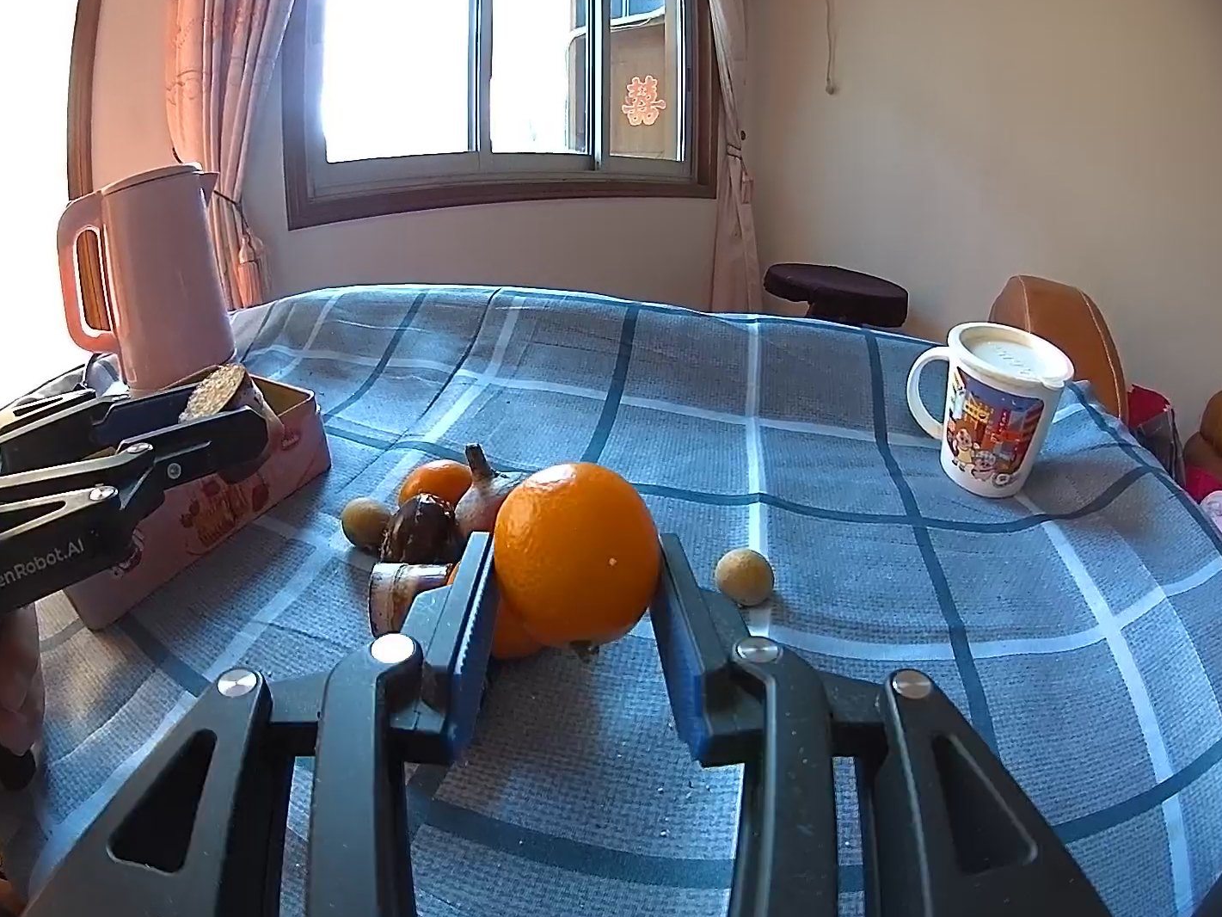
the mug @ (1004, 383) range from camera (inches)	9.3
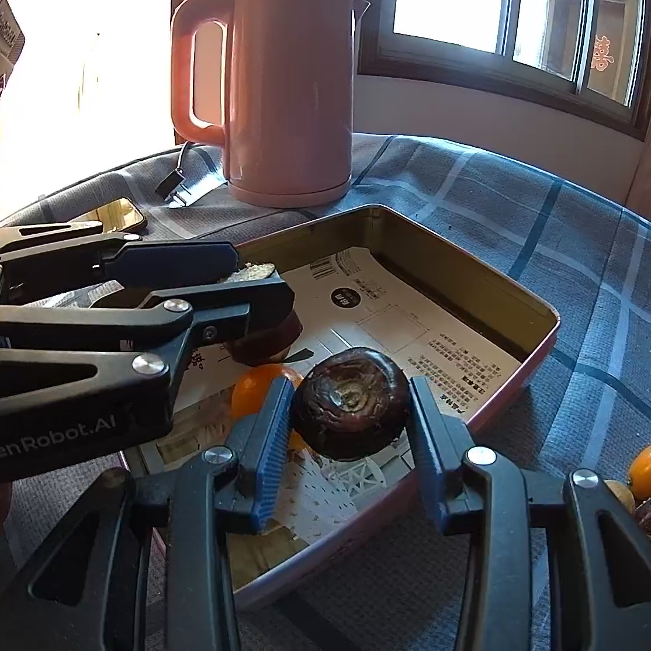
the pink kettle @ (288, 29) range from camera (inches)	9.8
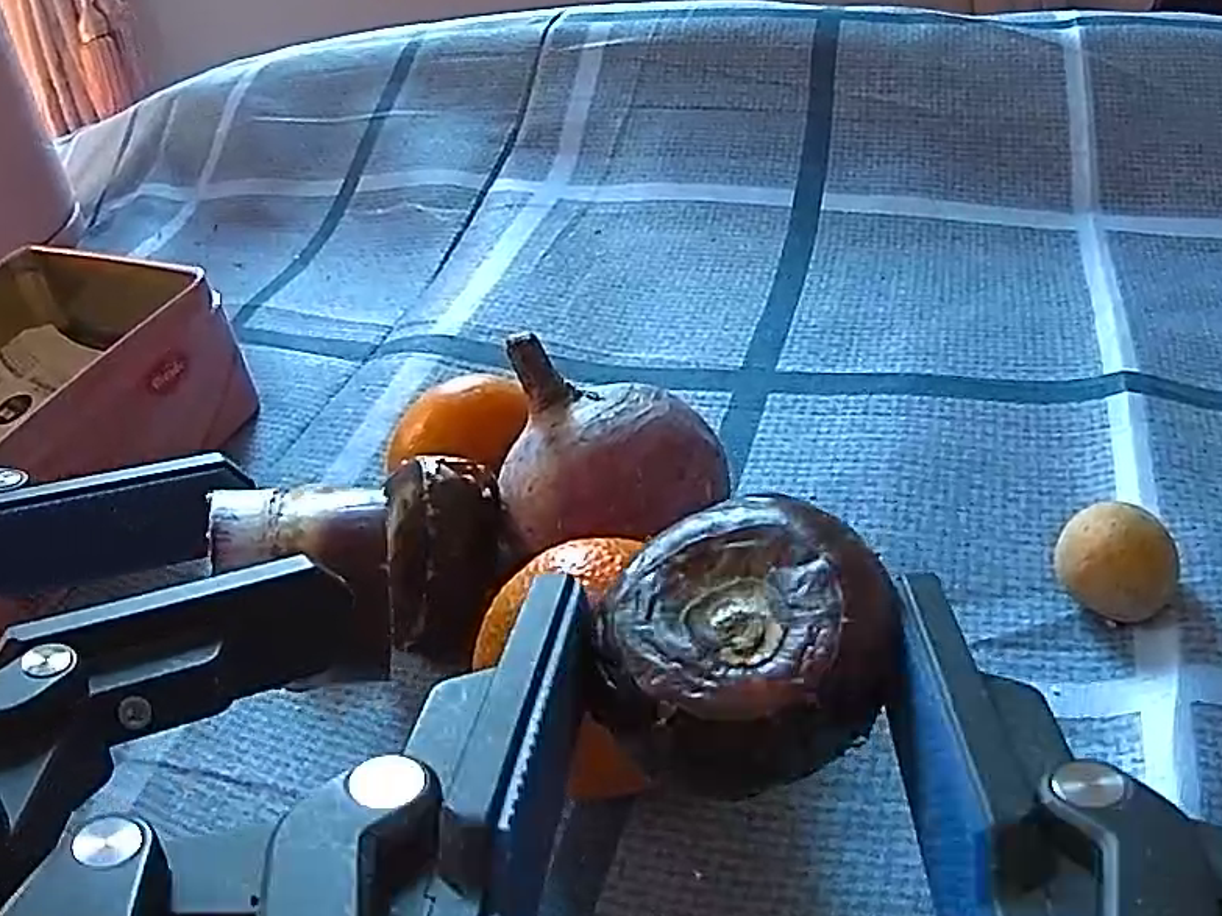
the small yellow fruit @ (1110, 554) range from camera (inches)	7.1
